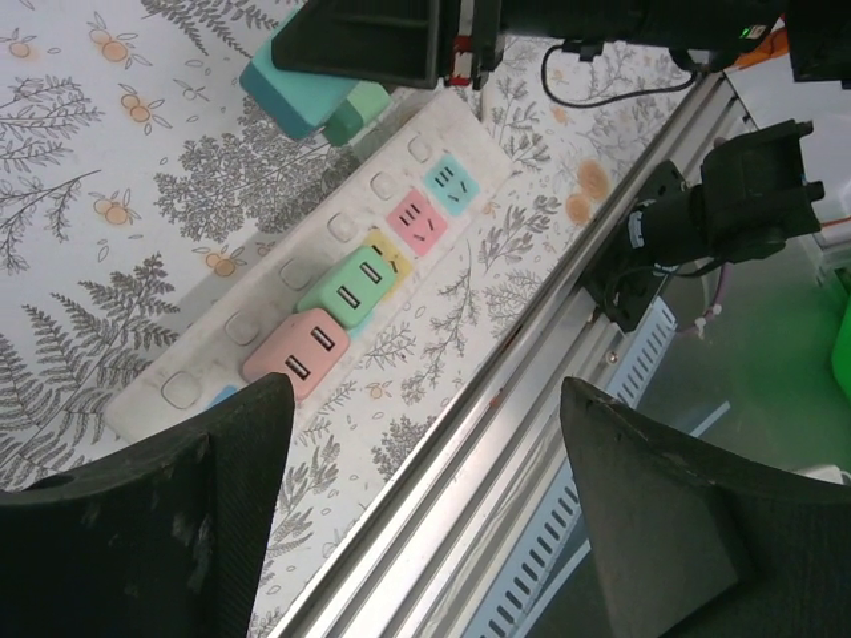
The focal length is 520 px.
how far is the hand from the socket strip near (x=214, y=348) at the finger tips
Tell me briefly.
About 150 millimetres from the socket strip near (x=214, y=348).
